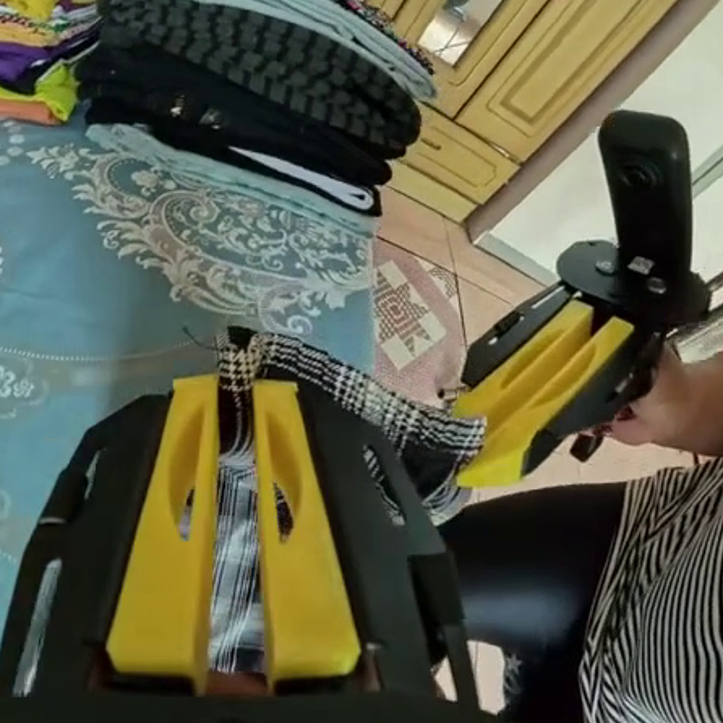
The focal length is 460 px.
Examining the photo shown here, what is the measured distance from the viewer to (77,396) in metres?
0.37

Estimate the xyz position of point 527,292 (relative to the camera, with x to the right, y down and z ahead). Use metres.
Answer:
(0.818, -0.334, 2.211)

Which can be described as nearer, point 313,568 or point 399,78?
point 313,568

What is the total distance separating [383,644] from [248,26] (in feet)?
1.87

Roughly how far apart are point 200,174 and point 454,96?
1.42 m

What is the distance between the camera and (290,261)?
1.941 feet

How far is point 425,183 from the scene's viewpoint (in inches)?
73.76

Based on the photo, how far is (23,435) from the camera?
1.061ft

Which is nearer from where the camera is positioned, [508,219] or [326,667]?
[326,667]

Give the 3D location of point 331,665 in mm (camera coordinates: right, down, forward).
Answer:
(-2, 45, 60)

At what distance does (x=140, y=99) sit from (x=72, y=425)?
40.1 cm

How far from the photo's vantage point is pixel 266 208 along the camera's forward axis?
0.62 metres

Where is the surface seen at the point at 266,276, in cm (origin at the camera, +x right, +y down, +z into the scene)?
(-11.4, -10.7, 55.8)

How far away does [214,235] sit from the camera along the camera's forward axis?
54.7 cm

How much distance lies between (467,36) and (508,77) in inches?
8.43

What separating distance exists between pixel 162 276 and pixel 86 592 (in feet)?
1.56

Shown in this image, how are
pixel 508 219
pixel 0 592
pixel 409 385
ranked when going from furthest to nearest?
pixel 508 219 → pixel 409 385 → pixel 0 592

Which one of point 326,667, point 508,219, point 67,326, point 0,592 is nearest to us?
point 326,667

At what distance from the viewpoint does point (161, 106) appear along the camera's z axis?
475mm

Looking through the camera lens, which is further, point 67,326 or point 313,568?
point 67,326

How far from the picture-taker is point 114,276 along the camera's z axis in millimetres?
447

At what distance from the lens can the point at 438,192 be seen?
1910mm
